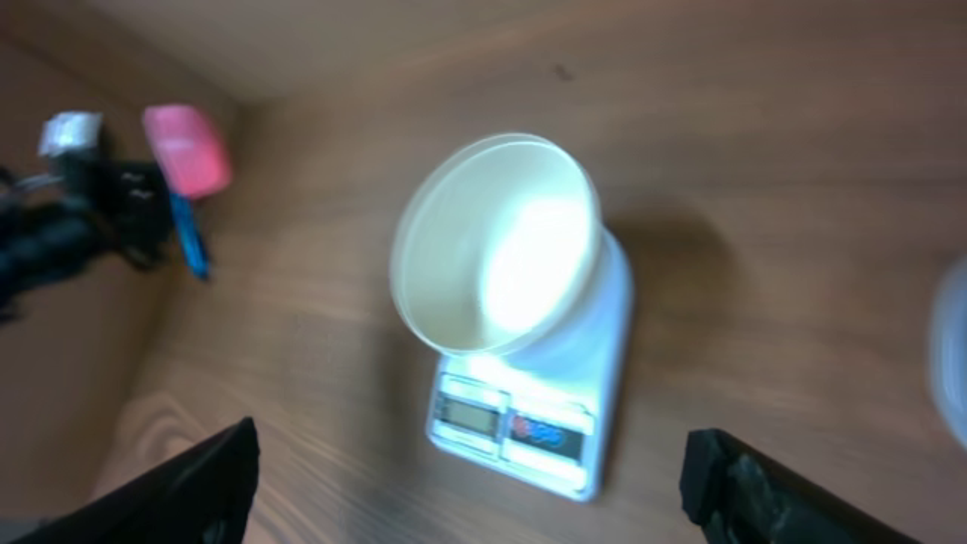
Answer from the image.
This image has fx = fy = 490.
Q1. Is the bowl @ column 499, row 241 within a radius of 20 cm around the gripper fingertips? (yes/no)
A1. No.

